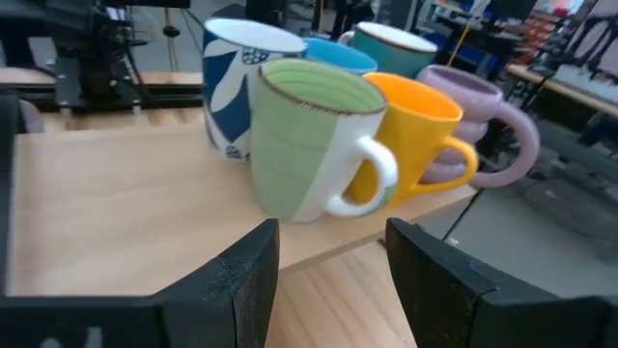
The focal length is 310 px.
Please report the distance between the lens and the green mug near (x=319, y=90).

Close to 24.3 centimeters.

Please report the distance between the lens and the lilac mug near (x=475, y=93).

Close to 28.4 centimeters.

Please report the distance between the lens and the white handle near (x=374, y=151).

Close to 19.2 centimeters.

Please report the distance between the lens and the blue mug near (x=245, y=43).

Close to 23.0 centimeters.

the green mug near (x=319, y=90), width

That'd be about 8.6 centimeters.

